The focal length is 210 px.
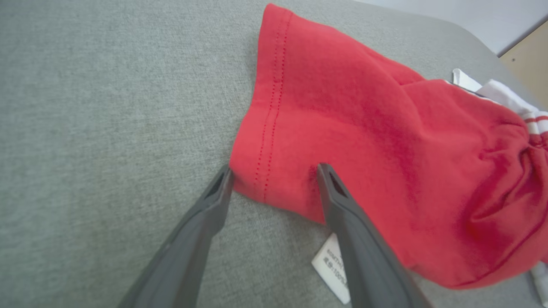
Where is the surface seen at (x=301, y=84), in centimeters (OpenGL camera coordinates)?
(1.8, 4.0, -13.1)

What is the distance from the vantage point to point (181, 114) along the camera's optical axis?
110 millimetres

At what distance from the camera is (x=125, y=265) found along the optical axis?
0.250ft

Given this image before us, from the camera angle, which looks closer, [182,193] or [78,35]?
[182,193]

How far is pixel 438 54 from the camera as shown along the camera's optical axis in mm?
256

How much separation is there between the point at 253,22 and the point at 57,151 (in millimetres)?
157

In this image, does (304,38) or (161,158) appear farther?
(304,38)

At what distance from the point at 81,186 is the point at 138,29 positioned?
0.347 feet

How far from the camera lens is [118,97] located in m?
0.10

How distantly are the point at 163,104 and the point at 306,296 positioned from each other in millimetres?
115

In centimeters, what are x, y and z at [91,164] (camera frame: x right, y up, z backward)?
(-7.7, -0.7, -8.8)

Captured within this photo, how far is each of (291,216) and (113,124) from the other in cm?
9.6

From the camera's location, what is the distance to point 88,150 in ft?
0.29

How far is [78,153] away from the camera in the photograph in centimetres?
8.8

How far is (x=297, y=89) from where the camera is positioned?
0.13 metres

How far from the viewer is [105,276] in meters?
0.07

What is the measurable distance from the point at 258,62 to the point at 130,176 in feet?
0.31

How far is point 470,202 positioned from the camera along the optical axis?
0.432 feet

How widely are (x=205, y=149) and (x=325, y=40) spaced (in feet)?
0.32

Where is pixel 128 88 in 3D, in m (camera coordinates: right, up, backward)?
(-0.076, 0.031, -0.109)
